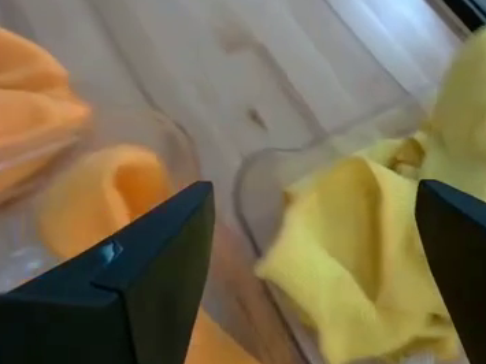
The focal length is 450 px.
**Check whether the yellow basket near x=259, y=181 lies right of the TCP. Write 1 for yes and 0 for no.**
0

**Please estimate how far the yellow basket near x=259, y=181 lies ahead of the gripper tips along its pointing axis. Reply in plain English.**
The forward offset of the yellow basket near x=259, y=181 from the gripper's fingertips along the gripper's pointing direction is 0.215 meters.

